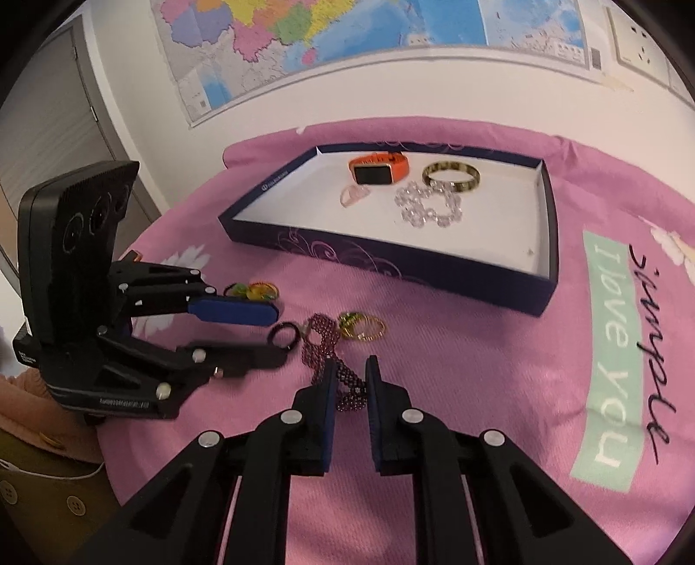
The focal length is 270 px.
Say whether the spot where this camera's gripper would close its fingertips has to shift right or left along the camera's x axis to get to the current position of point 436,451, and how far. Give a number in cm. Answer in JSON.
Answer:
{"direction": "right", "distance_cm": 2.3}

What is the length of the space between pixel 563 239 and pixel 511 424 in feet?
0.53

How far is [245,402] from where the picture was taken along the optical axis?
14.1 centimetres

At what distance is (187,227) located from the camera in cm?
34.6

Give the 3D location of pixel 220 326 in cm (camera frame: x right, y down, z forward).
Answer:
(-9.9, 2.0, 18.7)

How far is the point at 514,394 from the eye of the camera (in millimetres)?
107

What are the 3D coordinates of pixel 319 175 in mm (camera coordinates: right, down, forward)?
(-39, -164, 319)

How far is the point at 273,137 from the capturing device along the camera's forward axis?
0.45m

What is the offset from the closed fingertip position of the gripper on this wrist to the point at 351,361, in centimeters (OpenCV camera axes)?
(0.0, -0.3, 1.5)

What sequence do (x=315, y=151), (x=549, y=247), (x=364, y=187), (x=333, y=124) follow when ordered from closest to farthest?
(x=549, y=247) < (x=364, y=187) < (x=315, y=151) < (x=333, y=124)

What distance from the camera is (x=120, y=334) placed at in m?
0.10

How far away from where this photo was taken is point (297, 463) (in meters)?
0.07

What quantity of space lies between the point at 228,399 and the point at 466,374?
0.14 meters

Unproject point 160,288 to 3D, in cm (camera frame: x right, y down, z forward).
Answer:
(-12.1, -0.8, 14.0)

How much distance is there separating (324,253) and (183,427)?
0.16m

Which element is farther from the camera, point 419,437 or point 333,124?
point 333,124

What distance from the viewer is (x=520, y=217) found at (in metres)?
0.19

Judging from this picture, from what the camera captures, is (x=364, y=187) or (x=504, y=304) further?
(x=364, y=187)

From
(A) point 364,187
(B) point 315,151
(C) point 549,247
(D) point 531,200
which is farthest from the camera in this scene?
(B) point 315,151

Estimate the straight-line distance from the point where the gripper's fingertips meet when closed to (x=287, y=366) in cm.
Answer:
4.4

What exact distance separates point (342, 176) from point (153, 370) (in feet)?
0.94

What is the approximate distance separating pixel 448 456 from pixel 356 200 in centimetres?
24.0

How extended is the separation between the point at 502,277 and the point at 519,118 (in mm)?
281

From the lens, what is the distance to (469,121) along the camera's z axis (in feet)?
0.89

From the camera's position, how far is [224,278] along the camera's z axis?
0.23 m

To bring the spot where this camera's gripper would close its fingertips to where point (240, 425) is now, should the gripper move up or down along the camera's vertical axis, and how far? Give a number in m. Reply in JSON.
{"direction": "down", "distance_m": 0.035}
